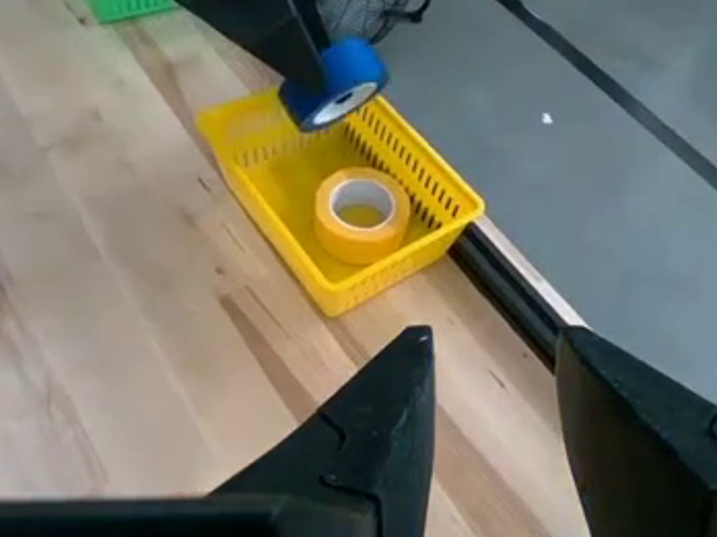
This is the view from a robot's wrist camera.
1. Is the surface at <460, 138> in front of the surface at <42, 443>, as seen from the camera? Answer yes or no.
no
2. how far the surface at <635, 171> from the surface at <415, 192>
1511mm
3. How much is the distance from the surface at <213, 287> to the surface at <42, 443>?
118mm
